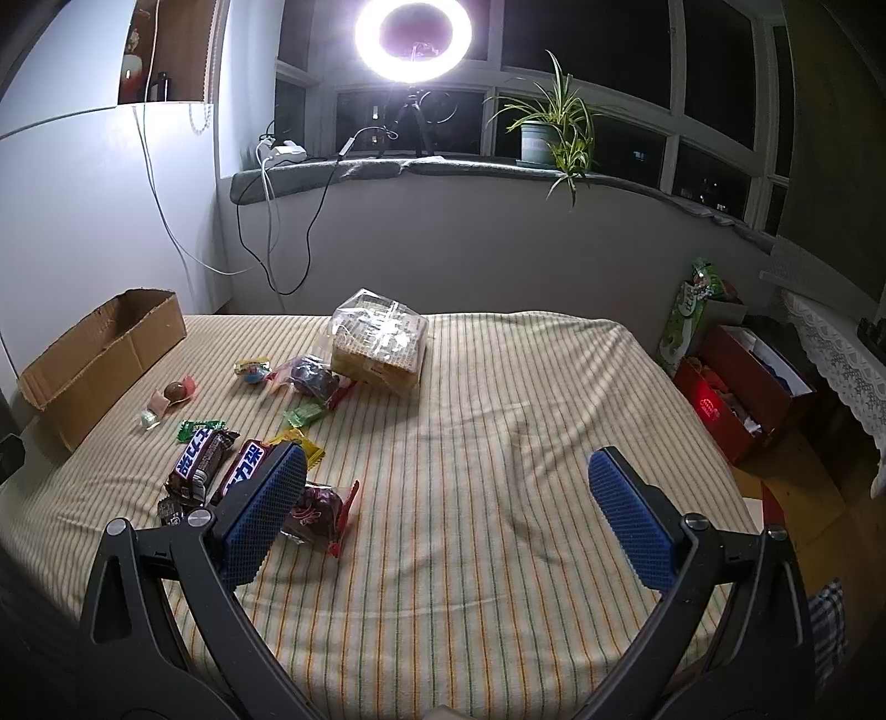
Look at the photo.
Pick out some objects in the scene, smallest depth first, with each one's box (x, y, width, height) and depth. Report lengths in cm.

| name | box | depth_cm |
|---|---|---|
| red plastic snack package | [281, 480, 78, 79] | 17.3 |
| chocolate bar | [165, 428, 74, 81] | 18.3 |
| chocolate bar | [210, 440, 60, 66] | 21.4 |
| green candy | [177, 420, 49, 24] | 24.2 |
| yellow candy wrapper | [266, 428, 59, 42] | 24.5 |
| brown round candy | [163, 381, 24, 22] | 26.6 |
| green candy | [282, 402, 45, 26] | 27.3 |
| clear plastic bread package | [322, 289, 107, 107] | 30.4 |
| potted spider plant | [490, 50, 107, 157] | 51.9 |
| white power strip | [258, 140, 49, 29] | 66.4 |
| red box | [673, 358, 90, 106] | 68.0 |
| cardboard box | [655, 282, 92, 96] | 70.1 |

